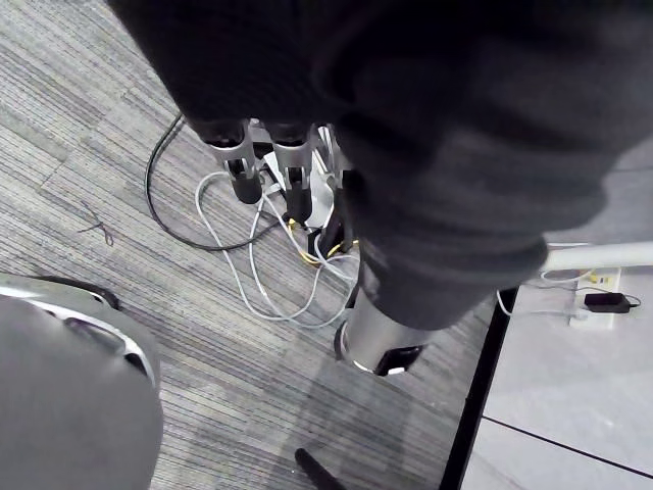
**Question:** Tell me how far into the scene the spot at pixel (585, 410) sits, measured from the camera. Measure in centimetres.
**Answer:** 67.7

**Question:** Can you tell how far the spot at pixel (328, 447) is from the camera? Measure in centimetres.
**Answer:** 69.1

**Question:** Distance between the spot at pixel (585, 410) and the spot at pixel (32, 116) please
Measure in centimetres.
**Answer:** 117.8

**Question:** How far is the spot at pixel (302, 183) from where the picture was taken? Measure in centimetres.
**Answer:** 22.0

